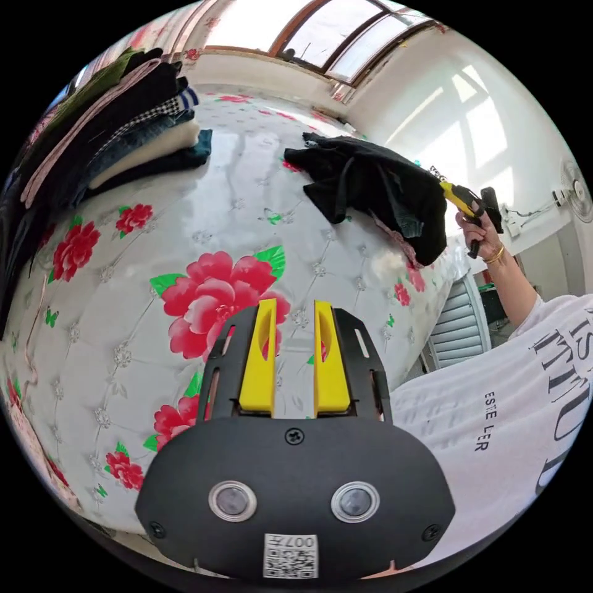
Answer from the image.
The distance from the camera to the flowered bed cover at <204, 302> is 27 centimetres.
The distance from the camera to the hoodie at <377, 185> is 55 centimetres.
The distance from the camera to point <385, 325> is 45 centimetres.
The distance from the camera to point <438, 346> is 169 centimetres.
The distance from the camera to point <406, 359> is 45 centimetres.
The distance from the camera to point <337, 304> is 40 centimetres.
